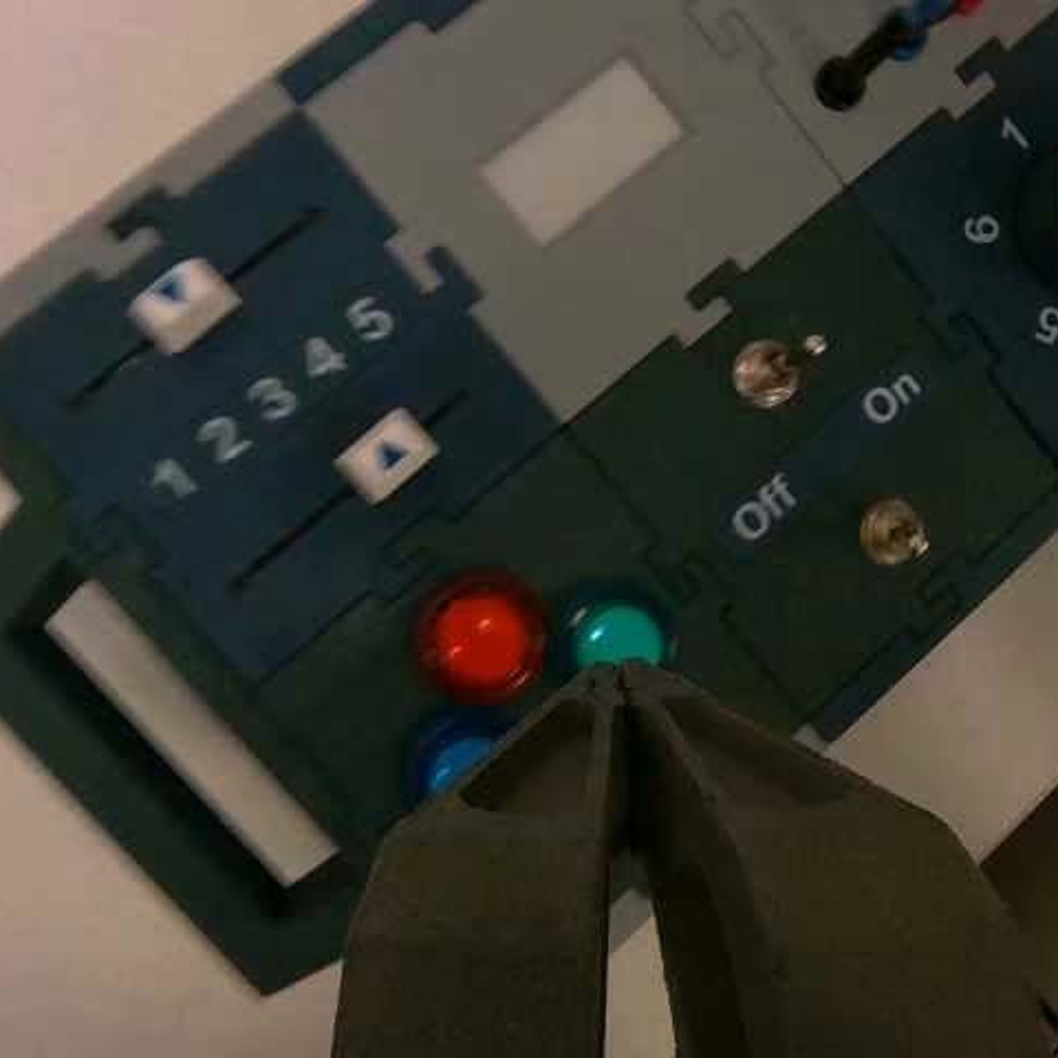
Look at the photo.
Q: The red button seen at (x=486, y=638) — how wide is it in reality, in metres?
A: roughly 0.029m
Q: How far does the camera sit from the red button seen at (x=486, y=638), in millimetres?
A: roughly 226mm
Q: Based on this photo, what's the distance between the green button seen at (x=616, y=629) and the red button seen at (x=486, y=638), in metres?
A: roughly 0.032m
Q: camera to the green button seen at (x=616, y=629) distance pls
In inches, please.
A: roughly 9.1in
